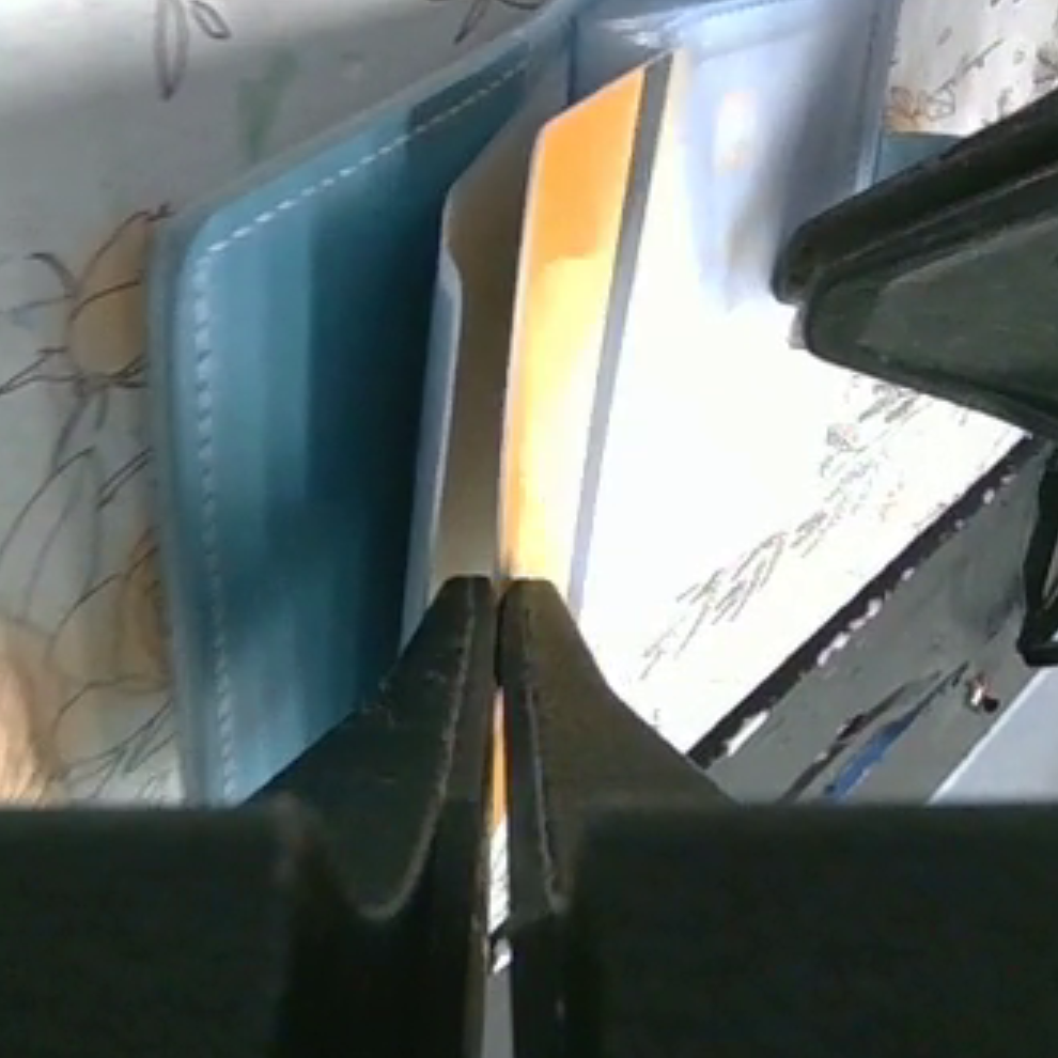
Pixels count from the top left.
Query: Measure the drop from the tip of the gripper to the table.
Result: To bring its tips level with the table, the hand must descend 34 millimeters.
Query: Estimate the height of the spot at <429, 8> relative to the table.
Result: The spot at <429, 8> is 0 millimeters above the table.
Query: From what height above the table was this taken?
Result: The lens's height over the table is 114 millimeters.
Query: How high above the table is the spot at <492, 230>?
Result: Measured up from the table, the spot at <492, 230> is at 17 millimeters.
